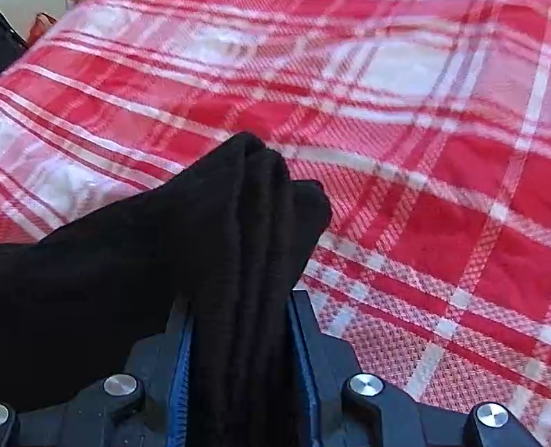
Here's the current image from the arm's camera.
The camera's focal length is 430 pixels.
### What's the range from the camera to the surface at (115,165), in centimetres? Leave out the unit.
25.3

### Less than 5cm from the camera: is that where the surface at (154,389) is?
no

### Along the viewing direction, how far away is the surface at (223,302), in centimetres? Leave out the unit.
10.3

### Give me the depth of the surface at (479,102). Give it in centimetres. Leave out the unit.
18.6

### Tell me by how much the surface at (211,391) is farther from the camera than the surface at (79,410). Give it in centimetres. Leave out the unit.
2.6

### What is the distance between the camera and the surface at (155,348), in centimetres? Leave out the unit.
9.1

